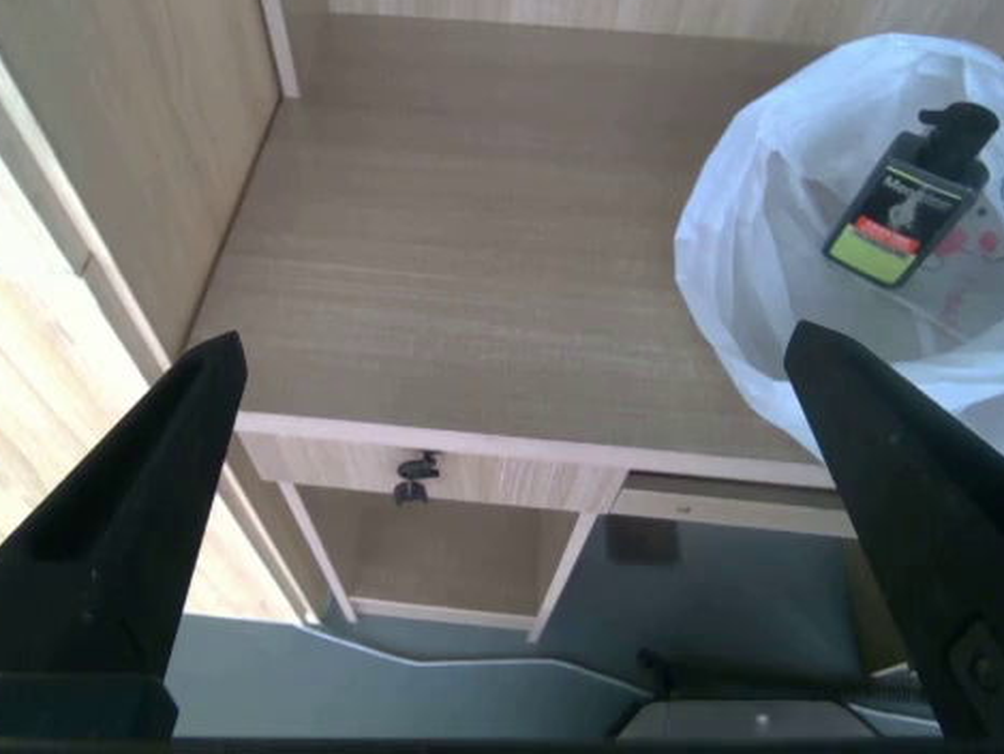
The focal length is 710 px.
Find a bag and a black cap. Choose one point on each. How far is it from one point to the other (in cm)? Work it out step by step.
Bag: pixel (829, 121), depth ≈ 51.6 cm
Black cap: pixel (964, 123), depth ≈ 41.9 cm
Gap in the image plane ≈ 4.6 cm
Depth gap = 51.6 − 41.9 = 9.7 cm
Total distance = √(gap in the image plane² + depth gap²) = √(4.6² + 9.7²) = 10.7 cm
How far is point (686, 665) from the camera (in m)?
1.017
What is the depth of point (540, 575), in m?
0.920
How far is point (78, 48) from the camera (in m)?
0.334
